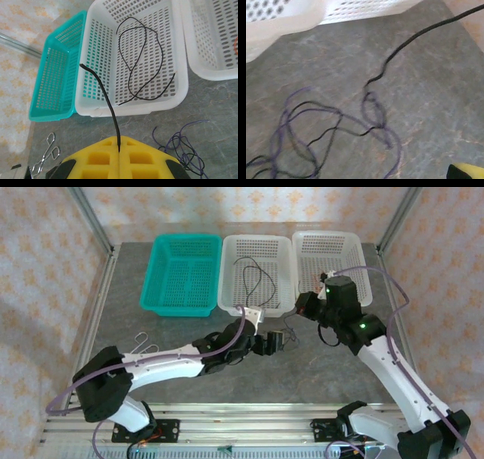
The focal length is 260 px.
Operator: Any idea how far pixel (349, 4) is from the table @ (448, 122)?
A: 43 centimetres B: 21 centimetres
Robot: B
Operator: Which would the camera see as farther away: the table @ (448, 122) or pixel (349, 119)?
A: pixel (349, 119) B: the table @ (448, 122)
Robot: B
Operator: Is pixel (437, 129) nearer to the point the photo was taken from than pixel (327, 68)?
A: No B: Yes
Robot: A
